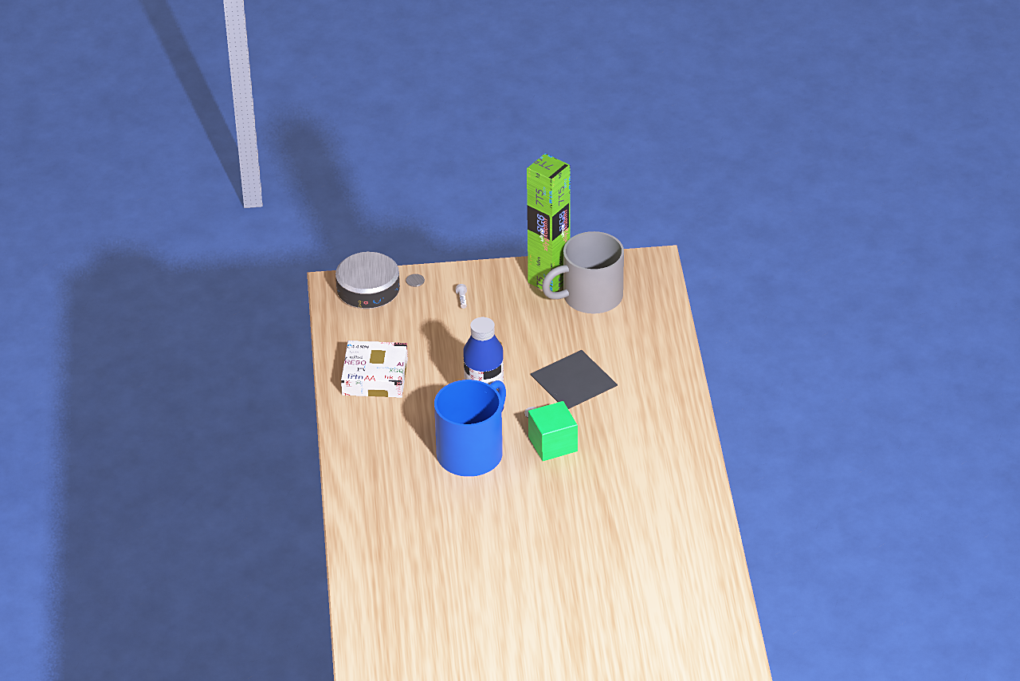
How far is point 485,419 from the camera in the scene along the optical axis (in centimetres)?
355.0

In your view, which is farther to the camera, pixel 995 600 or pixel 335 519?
pixel 995 600

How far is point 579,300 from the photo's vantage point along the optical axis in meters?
3.73

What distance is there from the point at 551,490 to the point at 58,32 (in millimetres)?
2568

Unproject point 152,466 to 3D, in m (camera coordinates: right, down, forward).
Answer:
(-0.610, 0.215, 4.786)

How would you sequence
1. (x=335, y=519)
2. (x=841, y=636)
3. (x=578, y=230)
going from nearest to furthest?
(x=335, y=519) < (x=841, y=636) < (x=578, y=230)

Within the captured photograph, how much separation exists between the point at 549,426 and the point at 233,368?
155.3 centimetres

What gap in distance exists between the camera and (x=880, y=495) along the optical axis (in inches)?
185.46

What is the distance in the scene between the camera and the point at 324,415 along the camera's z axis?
11.809 feet

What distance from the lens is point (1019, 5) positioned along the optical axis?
18.866 feet

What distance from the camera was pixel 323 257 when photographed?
17.026ft

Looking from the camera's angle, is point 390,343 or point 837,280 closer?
point 390,343

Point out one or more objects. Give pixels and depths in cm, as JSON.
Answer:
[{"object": "box", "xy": [374, 368], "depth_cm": 362.2}]

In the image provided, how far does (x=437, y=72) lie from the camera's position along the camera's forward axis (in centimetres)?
560.8

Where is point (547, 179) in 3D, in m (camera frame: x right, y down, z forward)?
(0.048, -0.209, 3.639)

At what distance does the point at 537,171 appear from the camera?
3.65 meters

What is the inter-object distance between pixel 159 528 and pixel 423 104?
48.31 inches

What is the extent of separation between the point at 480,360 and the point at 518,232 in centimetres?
172.6
